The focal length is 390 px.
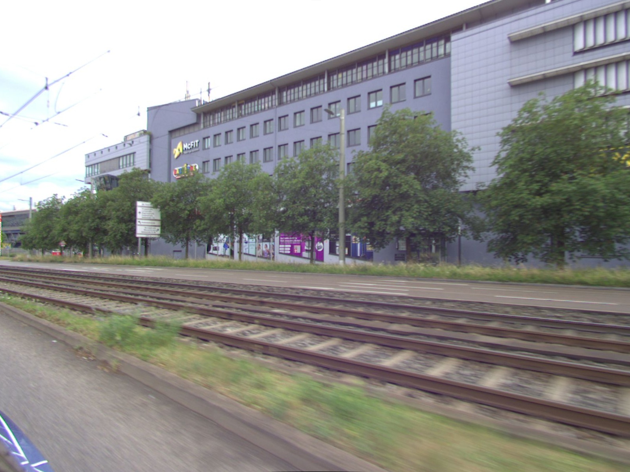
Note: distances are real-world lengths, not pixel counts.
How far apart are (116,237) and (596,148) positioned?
144 feet

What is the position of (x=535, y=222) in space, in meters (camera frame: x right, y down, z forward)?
(10.33, -0.63, 18.35)

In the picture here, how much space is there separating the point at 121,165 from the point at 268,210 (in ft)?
180

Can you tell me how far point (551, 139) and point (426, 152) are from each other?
645 centimetres

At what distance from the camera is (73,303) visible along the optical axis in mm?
11654

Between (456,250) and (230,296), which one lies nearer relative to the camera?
(230,296)

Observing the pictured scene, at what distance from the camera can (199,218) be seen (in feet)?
137

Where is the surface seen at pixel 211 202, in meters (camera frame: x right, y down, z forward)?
(-9.32, -2.95, 35.51)

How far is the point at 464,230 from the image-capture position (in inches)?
1105

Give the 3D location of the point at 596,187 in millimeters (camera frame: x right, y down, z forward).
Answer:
(11627, -1964, 16115)

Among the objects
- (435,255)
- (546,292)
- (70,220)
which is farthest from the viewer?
(70,220)

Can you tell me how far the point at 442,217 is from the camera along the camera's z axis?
23.2 metres

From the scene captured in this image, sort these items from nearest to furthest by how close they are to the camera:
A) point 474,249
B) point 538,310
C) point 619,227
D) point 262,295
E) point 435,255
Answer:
point 538,310 < point 262,295 < point 619,227 < point 474,249 < point 435,255

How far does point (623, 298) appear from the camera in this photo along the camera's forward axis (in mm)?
12379

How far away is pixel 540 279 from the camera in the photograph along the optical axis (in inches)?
683

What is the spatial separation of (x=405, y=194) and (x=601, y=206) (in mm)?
9494

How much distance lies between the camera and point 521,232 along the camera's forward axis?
1968 centimetres

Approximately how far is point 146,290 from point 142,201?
34618 mm

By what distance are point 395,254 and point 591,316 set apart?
1233 inches

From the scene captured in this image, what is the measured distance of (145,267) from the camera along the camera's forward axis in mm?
38624

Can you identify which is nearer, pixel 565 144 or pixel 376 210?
pixel 565 144

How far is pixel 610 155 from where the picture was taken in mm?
19575
